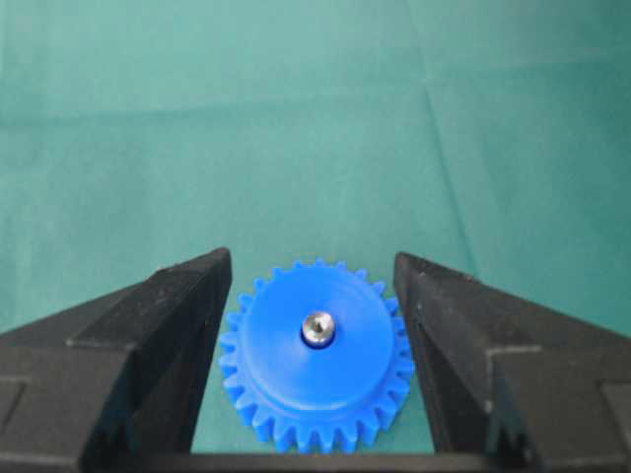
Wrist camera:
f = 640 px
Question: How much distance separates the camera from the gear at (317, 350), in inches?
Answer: 9.7

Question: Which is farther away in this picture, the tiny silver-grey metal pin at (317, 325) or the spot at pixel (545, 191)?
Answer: spot at pixel (545, 191)

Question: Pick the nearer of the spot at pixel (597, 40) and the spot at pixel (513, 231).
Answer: spot at pixel (513, 231)

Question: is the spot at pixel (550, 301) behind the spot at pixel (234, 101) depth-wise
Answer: no

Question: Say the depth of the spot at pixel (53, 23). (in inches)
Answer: 15.4

